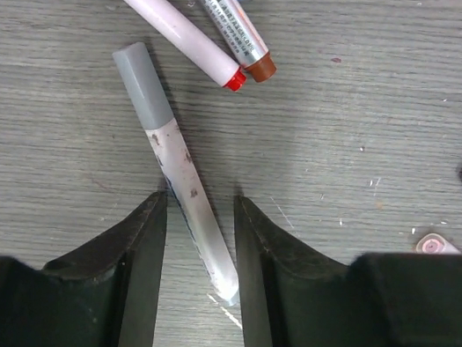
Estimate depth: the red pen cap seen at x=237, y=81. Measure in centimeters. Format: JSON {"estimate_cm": 12.4}
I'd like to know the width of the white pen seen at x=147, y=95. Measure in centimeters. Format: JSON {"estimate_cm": 1.2}
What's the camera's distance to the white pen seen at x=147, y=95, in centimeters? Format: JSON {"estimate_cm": 12.5}
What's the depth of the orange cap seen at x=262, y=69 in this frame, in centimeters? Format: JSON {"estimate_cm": 12.0}
